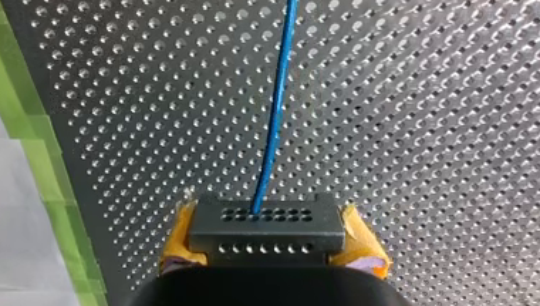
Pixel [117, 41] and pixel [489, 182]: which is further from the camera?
pixel [489, 182]
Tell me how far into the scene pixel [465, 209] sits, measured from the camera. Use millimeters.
478
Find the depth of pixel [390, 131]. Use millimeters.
430
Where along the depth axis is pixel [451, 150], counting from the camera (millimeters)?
441
